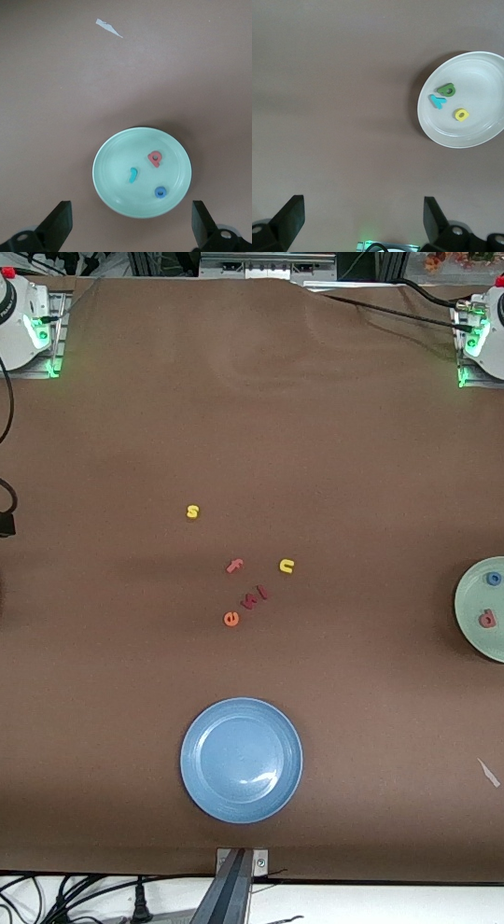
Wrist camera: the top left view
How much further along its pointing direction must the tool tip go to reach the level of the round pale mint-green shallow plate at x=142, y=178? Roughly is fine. 26 centimeters
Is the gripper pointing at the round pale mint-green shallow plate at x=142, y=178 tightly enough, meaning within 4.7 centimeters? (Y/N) N
